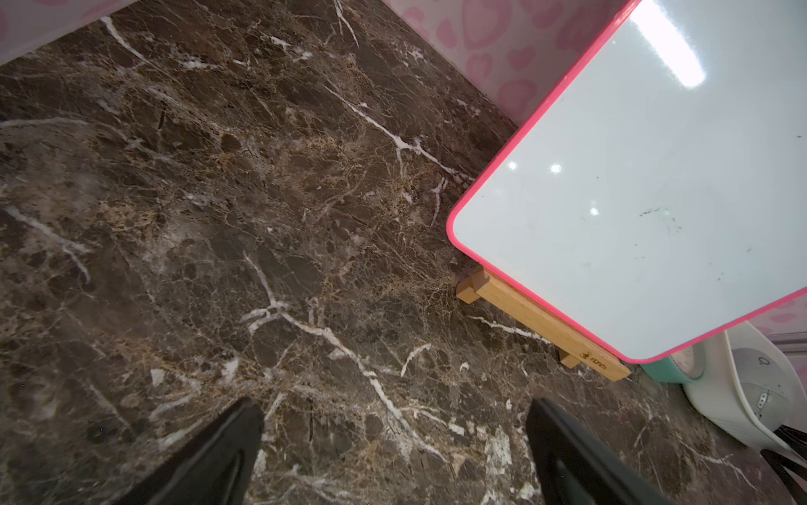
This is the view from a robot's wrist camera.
- The wooden easel is on the left or the right of the end effector? Tell me briefly.
- Pretty sure it's right.
- Is the wooden easel beyond where the jaws end up after a 0.2 metres advance along their pointing direction?
- No
